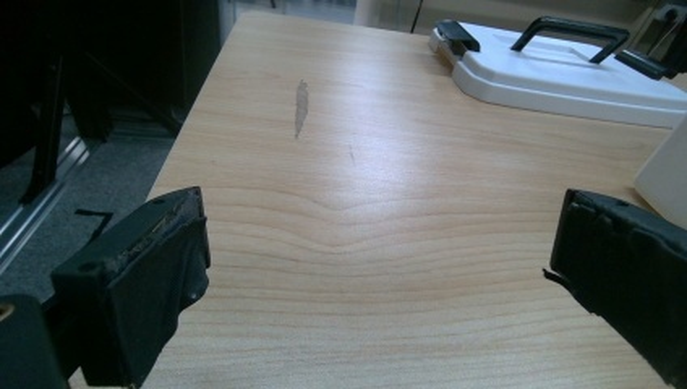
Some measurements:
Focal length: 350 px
In camera coordinates, the spot at pixel (x=533, y=68) has a depth of 14.7 inches.
The z-distance from the camera to the spot at pixel (x=209, y=38) is 57.1 inches.
The distance between the lens and the spot at pixel (x=264, y=282) is 6.1 inches.
Going straight from the spot at pixel (x=284, y=248) to the spot at pixel (x=326, y=347) covers 2.1 inches.
